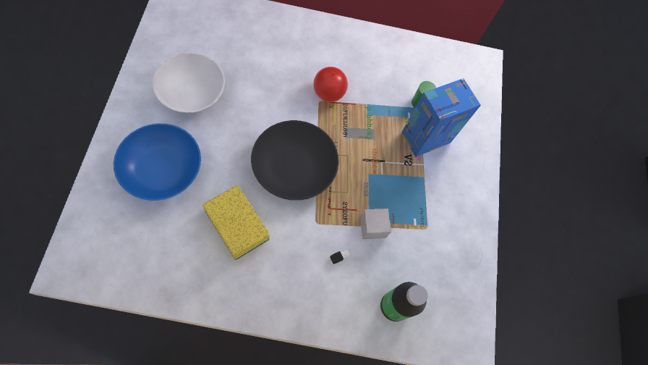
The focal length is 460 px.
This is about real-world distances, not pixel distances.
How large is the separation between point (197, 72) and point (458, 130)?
0.550 meters

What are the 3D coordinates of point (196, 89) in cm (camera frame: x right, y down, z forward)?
(-26.5, -19.3, 96.0)

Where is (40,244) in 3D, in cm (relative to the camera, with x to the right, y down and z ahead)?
(-101.6, 22.2, 165.9)

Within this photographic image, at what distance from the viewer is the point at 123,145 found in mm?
862

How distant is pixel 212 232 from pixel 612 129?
1.995 meters

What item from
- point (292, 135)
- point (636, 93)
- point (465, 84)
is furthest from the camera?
point (636, 93)

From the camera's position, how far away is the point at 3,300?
5.178ft

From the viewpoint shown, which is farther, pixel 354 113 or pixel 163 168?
pixel 354 113

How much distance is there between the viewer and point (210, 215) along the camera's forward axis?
835 mm

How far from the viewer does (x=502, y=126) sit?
205.2 centimetres

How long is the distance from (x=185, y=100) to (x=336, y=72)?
1.031 ft

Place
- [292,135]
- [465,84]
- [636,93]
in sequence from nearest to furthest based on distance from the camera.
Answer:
[465,84] < [292,135] < [636,93]

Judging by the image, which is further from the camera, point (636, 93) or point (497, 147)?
point (636, 93)

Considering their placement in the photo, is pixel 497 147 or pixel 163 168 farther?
pixel 497 147

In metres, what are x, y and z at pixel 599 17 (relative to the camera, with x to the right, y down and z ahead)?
(1.405, -0.838, 2.355)

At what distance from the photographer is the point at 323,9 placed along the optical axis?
131.5 cm

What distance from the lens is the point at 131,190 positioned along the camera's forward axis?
837 mm

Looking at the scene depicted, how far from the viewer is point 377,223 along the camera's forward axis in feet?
2.788

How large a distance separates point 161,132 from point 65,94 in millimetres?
1266

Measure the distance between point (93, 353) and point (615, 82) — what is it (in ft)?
8.184

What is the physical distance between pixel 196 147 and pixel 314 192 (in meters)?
0.240

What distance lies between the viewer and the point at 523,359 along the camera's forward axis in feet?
5.542

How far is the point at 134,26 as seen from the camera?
2.040m
